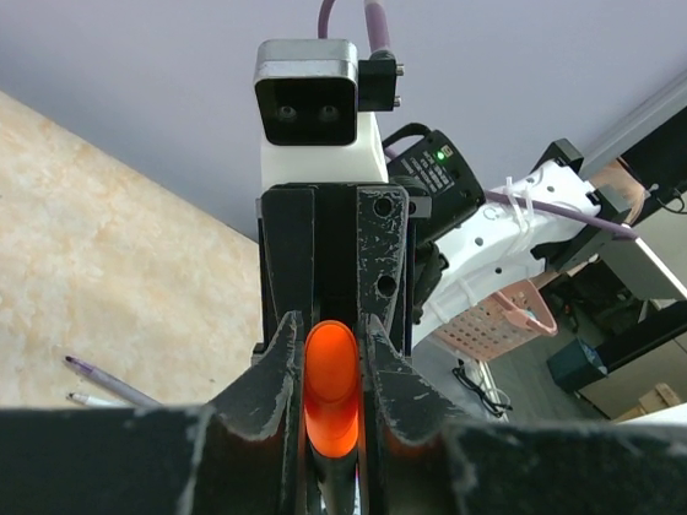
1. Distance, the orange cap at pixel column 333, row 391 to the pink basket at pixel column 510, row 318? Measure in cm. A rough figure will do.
approx. 89 centimetres
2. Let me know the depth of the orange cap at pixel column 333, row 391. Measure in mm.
approx. 125 millimetres
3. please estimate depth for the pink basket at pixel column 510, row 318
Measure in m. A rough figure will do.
approx. 0.95 metres
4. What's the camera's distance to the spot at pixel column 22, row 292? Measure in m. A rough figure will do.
approx. 0.44 metres
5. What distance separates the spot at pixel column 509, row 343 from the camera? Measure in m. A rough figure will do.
approx. 1.01 metres
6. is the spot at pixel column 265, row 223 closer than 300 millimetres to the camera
yes
